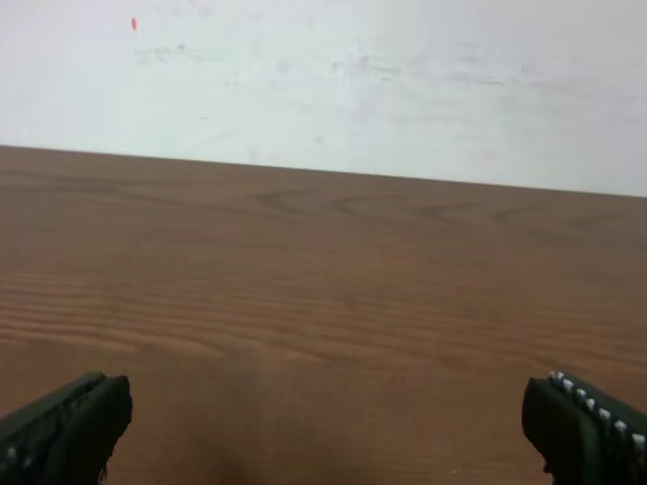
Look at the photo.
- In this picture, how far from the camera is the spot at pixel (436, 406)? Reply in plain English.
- About 29.4 cm from the camera.
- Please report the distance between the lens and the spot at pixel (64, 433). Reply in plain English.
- The camera is 7.2 cm from the spot at pixel (64, 433).
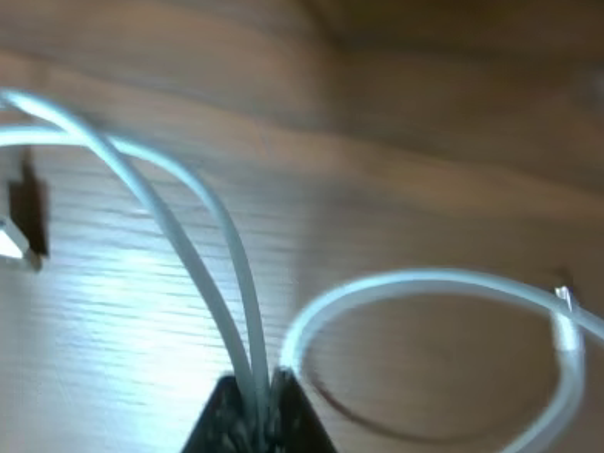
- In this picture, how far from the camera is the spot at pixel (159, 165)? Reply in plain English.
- About 15.6 cm from the camera.
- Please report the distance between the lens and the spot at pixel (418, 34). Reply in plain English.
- The camera is 14.7 cm from the spot at pixel (418, 34).
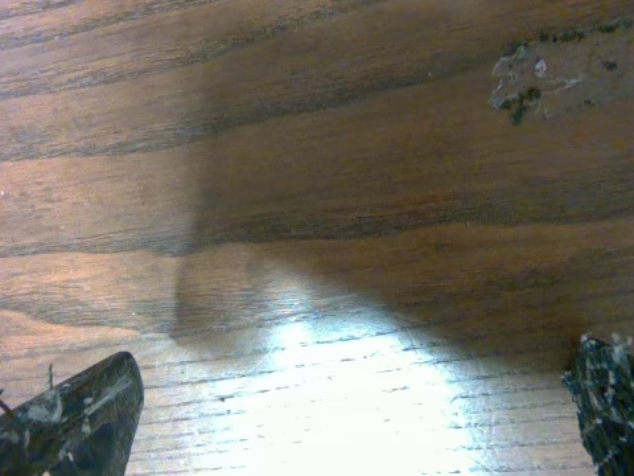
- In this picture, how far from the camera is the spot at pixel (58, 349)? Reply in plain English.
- About 12.4 cm from the camera.
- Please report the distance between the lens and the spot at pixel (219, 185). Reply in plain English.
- The camera is 10.4 cm from the spot at pixel (219, 185).
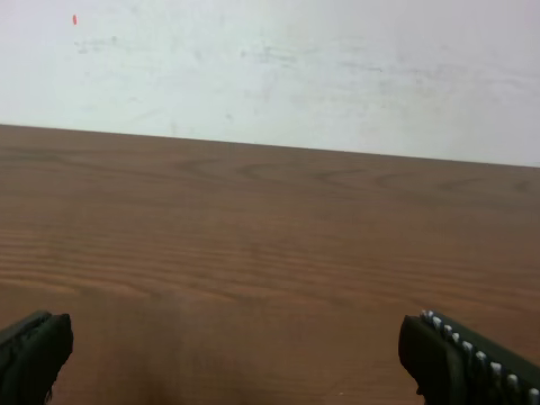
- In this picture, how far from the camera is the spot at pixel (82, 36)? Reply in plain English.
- About 50.8 cm from the camera.
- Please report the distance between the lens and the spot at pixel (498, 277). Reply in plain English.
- The camera is 40.4 cm from the spot at pixel (498, 277).
